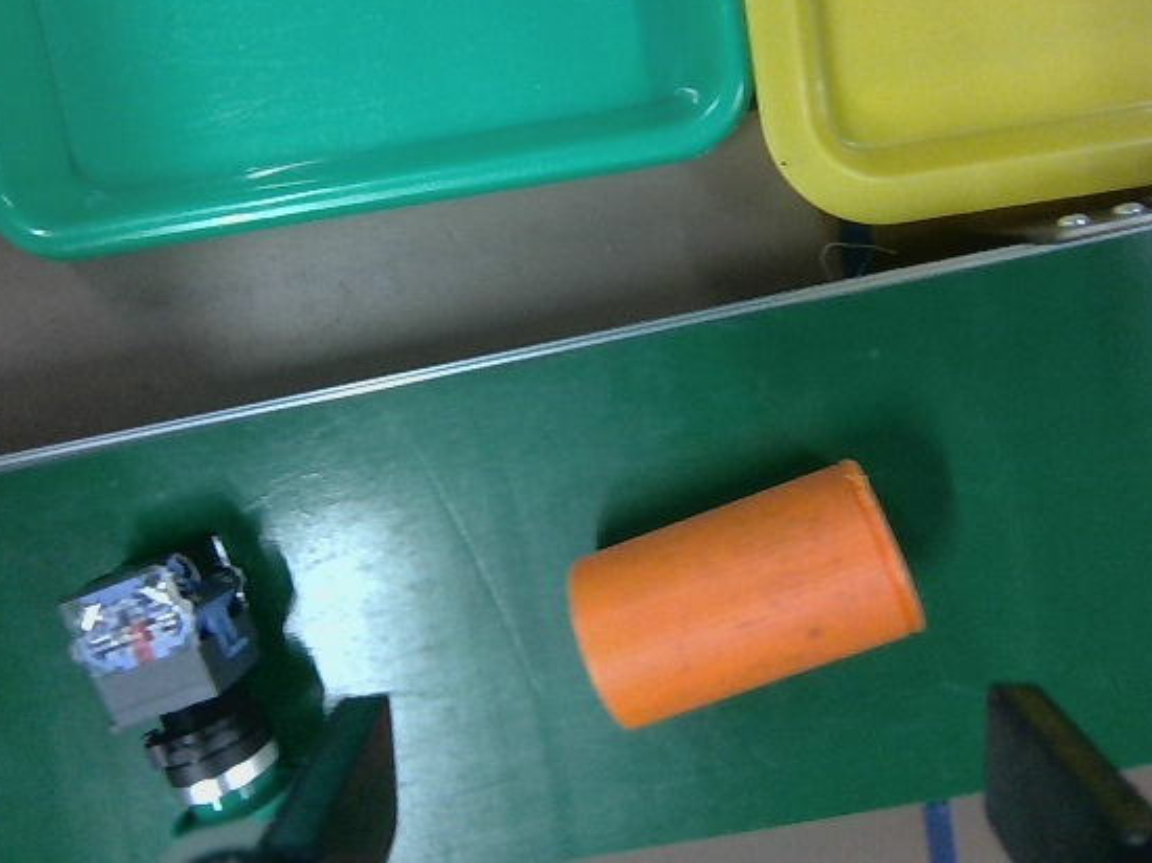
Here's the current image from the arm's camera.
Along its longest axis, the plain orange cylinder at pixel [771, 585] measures 0.08 meters.
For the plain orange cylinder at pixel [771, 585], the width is 0.04 meters.
